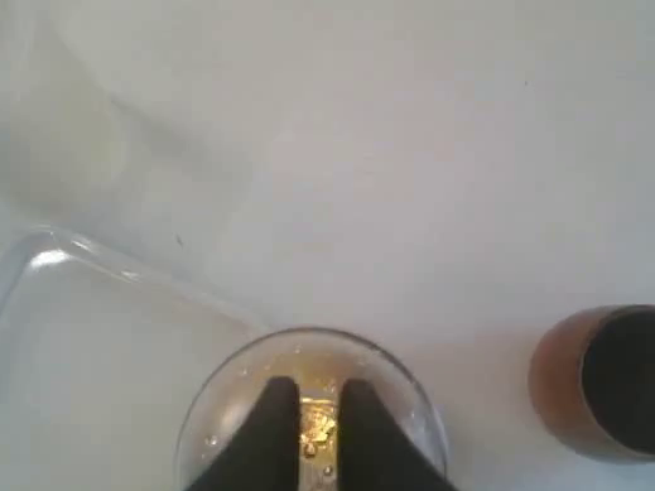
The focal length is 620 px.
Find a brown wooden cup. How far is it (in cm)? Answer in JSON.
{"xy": [622, 378], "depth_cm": 31.9}
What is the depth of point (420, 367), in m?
0.360
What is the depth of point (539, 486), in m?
0.345
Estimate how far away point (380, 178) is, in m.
0.383
